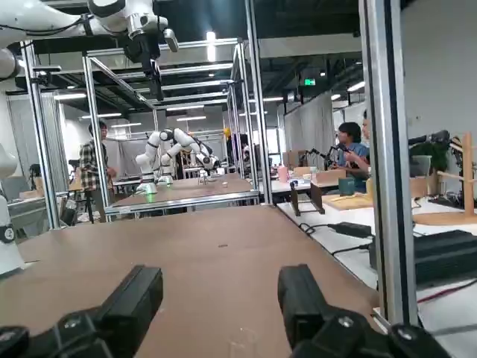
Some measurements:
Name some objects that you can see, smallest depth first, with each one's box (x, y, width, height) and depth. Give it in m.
- black power adapter: [327, 222, 45, 16], 0.936 m
- cardboard box: [410, 177, 19, 21], 1.420 m
- wooden stand: [290, 182, 35, 34], 1.451 m
- green mug: [338, 178, 17, 18], 1.561 m
- cardboard box: [313, 169, 34, 16], 2.425 m
- pink bottle: [277, 166, 11, 17], 2.791 m
- cardboard box: [294, 166, 17, 11], 2.908 m
- cardboard box: [34, 177, 10, 20], 4.121 m
- cardboard box: [19, 190, 25, 10], 4.145 m
- cardboard box: [69, 169, 13, 22], 5.235 m
- cardboard box: [282, 150, 26, 19], 6.101 m
- green exit sign: [304, 78, 12, 8], 6.352 m

